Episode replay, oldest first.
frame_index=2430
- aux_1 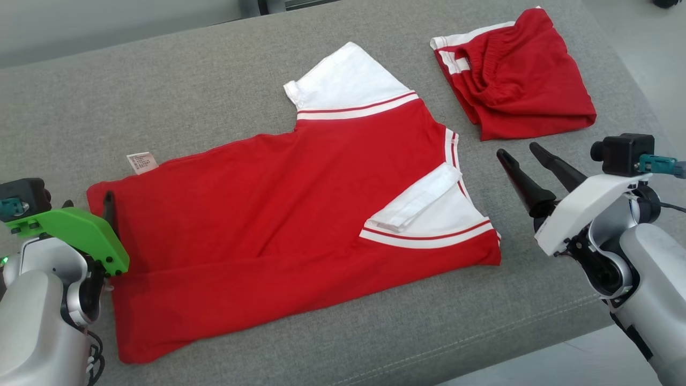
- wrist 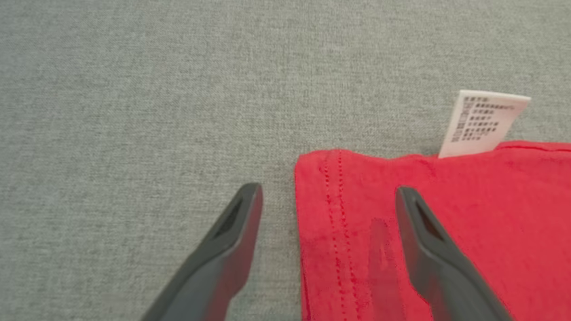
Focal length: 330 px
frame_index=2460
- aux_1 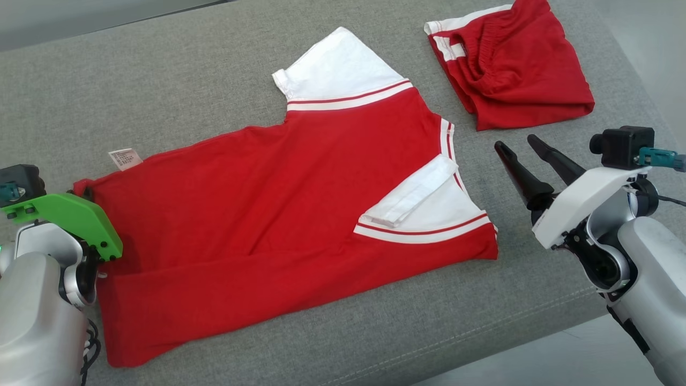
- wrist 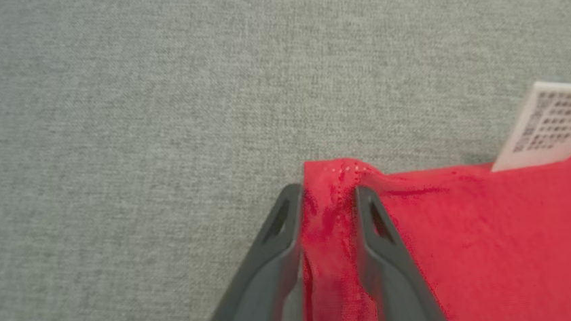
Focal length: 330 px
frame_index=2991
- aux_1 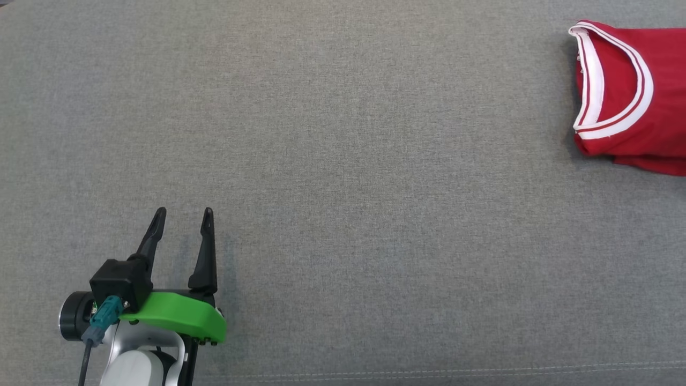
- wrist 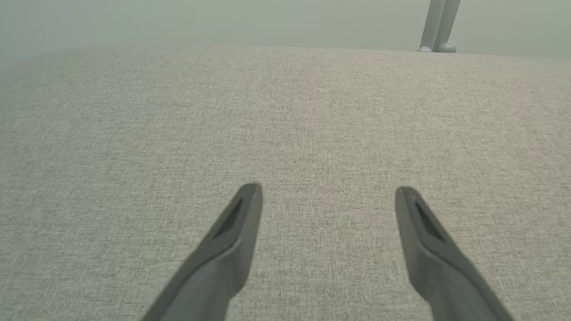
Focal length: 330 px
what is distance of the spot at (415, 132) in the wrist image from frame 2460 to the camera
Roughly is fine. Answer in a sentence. The spot at (415, 132) in the wrist image from frame 2460 lies at roughly 11 cm from the camera.
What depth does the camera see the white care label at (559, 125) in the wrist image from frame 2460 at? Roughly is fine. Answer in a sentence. The white care label at (559, 125) in the wrist image from frame 2460 sits 8 cm from the camera.
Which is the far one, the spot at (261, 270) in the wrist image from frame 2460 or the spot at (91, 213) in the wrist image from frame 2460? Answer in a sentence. Of the pair the spot at (261, 270) in the wrist image from frame 2460 and the spot at (91, 213) in the wrist image from frame 2460, the one farther out is the spot at (91, 213) in the wrist image from frame 2460.
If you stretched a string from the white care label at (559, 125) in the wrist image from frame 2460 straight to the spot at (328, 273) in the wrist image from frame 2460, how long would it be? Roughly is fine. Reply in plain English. Straight-line distance, the white care label at (559, 125) in the wrist image from frame 2460 to the spot at (328, 273) in the wrist image from frame 2460: 8 cm.
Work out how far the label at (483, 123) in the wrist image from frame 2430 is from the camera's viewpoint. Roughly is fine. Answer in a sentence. The z-distance from the camera to the label at (483, 123) in the wrist image from frame 2430 is 12 cm.
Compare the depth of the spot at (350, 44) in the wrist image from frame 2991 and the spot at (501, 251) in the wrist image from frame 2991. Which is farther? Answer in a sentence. Comparing the spot at (501, 251) in the wrist image from frame 2991 and the spot at (350, 44) in the wrist image from frame 2991, the more distant object is the spot at (350, 44) in the wrist image from frame 2991.
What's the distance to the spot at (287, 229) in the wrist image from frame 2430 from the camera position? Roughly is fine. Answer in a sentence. The photo places the spot at (287, 229) in the wrist image from frame 2430 at a depth of 13 cm.
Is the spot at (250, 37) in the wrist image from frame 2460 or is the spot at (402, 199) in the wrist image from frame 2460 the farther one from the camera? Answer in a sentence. In terms of distance to the camera, between the spot at (250, 37) in the wrist image from frame 2460 and the spot at (402, 199) in the wrist image from frame 2460 the larger belongs to the spot at (250, 37) in the wrist image from frame 2460.
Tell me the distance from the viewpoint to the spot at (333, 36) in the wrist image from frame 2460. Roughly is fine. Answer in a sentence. The spot at (333, 36) in the wrist image from frame 2460 has a depth from the camera of 13 cm.
